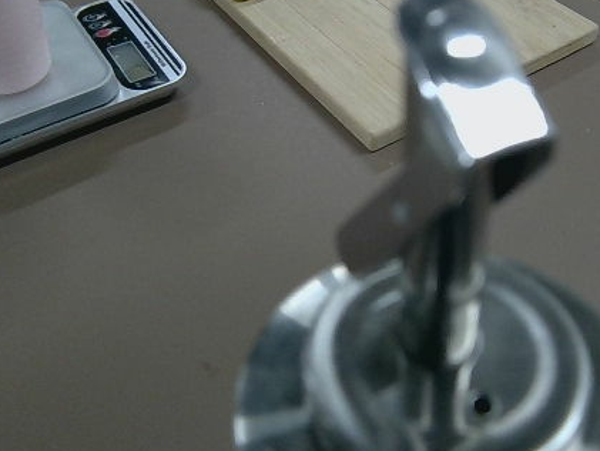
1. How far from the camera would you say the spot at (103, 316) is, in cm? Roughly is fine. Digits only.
40
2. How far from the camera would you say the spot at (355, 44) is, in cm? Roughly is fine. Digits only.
53
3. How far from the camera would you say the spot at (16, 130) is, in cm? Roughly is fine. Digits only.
47
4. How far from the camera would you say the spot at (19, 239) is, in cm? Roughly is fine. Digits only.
44
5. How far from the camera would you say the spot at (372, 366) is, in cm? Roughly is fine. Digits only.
13
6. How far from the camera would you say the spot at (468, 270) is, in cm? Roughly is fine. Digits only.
11
